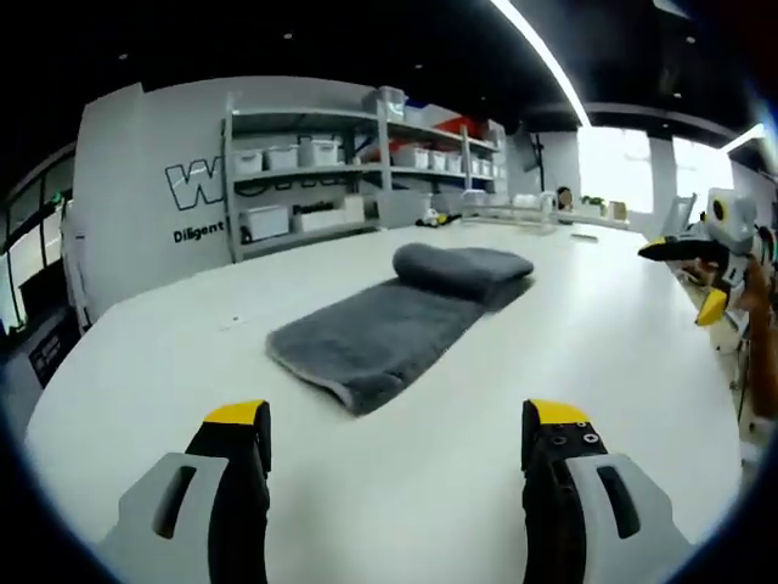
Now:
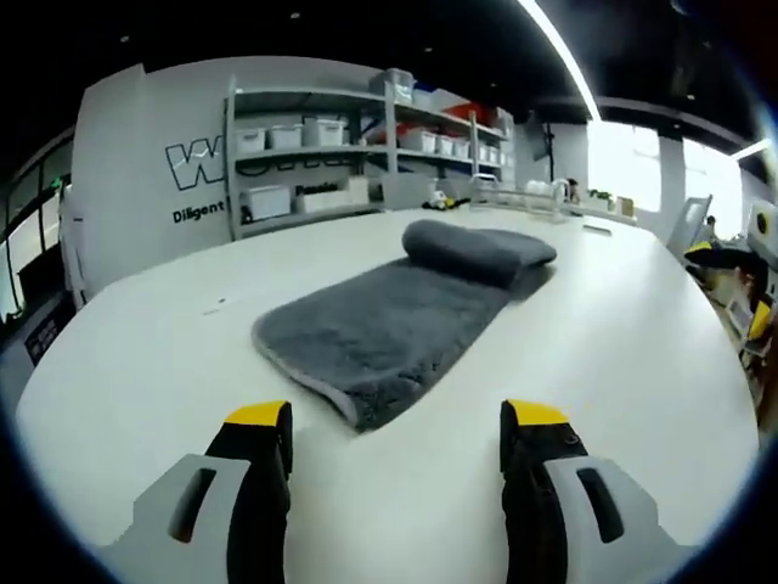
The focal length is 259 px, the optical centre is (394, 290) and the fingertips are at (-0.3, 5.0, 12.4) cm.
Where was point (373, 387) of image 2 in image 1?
[365, 381]
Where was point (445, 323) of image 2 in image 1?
[424, 332]
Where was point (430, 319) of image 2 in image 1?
[412, 329]
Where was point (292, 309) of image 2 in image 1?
[300, 325]
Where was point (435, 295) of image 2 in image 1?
[418, 309]
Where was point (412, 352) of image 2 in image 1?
[396, 355]
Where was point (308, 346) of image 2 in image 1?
[313, 352]
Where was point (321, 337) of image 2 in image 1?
[323, 345]
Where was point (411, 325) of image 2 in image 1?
[396, 334]
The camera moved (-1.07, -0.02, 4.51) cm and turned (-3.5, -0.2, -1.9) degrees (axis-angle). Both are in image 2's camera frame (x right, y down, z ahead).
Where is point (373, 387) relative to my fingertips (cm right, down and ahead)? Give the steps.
In image 1: (365, 381)
Lens distortion: small
With the camera's turn undone = (365, 381) rotated by (3.5, 0.2, 1.9) degrees = (364, 363)
Disparity in y = 363 − 387 = -24 px
Pixels from centre = 363 − 290 = 73 px
Depth = (focal length × move down − pixels from centre × move ahead) / disparity = (259 × (-0.02) − 73 × 4.51) / (-24) = (-5.18 − 329.23) / (-24) = -334.41 / (-24) = 13.9 cm
Right of the camera ≈ -1.2 cm
Down from the camera ≈ 5.4 cm
From the fingertips = (right, down, depth) − fingertips = (-1.2, 5.4, 13.9) − (-0.3, 5.0, 12.4) = (-0.9, 0.4, 1.5) cm
Would the fingertips close on that exact spot? maybe
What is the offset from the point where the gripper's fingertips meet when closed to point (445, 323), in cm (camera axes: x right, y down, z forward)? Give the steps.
In image 1: (424, 332)
Lens distortion: small
With the camera's turn undone = (424, 332) rotated by (3.5, 0.2, 1.9) degrees = (424, 317)
Disparity in x = 424 − 445 = -21 px
Pixels from centre = 424 − 394 = 30 px
Depth = (focal length × move right − pixels from centre × move ahead) / disparity = (259 × (-1.07) − 30 × 4.51) / (-21) = (-277.13 − 135.3) / (-21) = -412.43 / (-21) = 19.6 cm
Right of the camera = (x − centre x) × depth / focal length = (445 − 394) × 19.6 / 259 = 3.9 cm
Down from the camera = (y − centre y) × depth / focal length = (323 − 290) × 19.6 / 259 = 2.5 cm
From the fingertips = (right, down, depth) − fingertips = (3.9, 2.5, 19.6) − (-0.3, 5.0, 12.4) = (4.2, -2.5, 7.2) cm
Would the fingertips close on that exact spot? no
